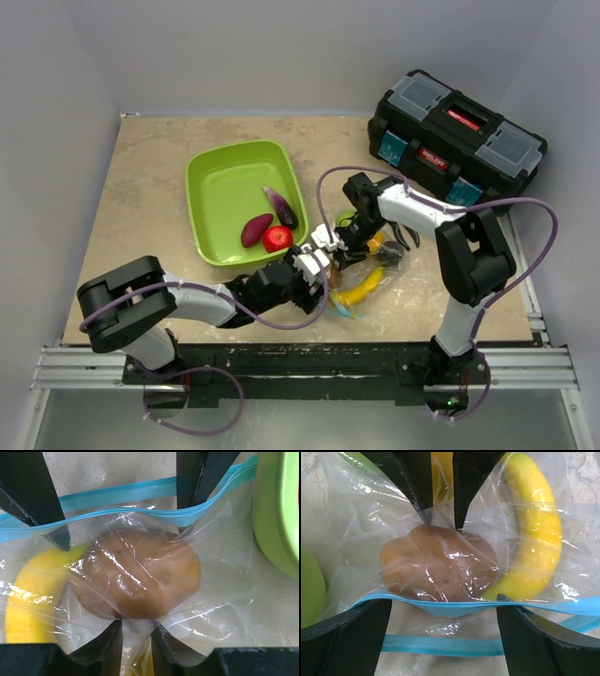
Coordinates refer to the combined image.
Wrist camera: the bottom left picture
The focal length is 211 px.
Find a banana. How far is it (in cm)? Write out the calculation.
Location: (30, 606)
Opposite edges: (14, 583), (60, 597)
Span in pixels = √((60 - 14)² + (597 - 583)²) = 48 px
Real span ≈ 3.7 cm
Depth = focal length × real span / span in pixels = 211 × 3.7 / 48 = 16.3 cm
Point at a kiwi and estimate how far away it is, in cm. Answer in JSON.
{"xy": [139, 577], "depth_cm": 13.6}
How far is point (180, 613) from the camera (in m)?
0.179
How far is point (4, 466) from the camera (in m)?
0.082
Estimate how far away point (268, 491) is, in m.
0.123
